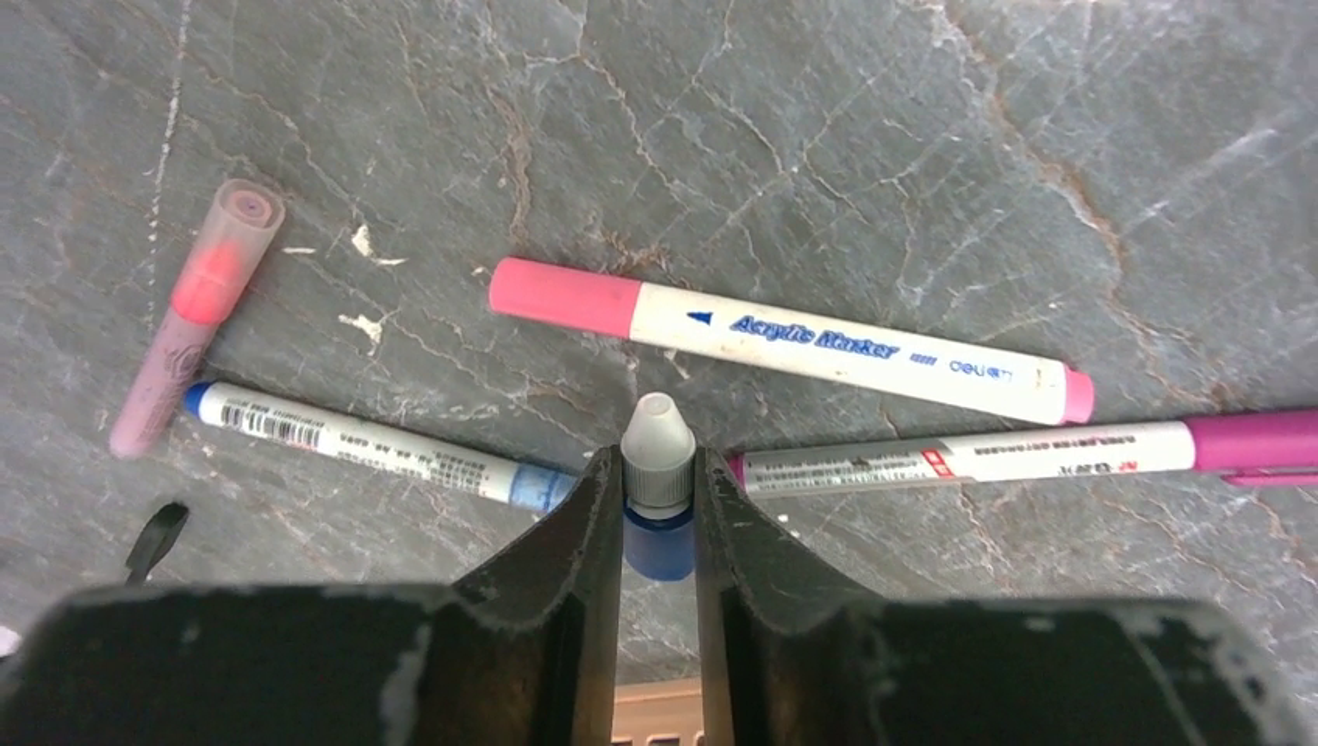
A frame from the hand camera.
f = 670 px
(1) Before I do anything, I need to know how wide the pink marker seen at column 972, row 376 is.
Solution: ~0.011 m
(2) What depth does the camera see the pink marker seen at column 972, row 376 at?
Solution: ~0.131 m
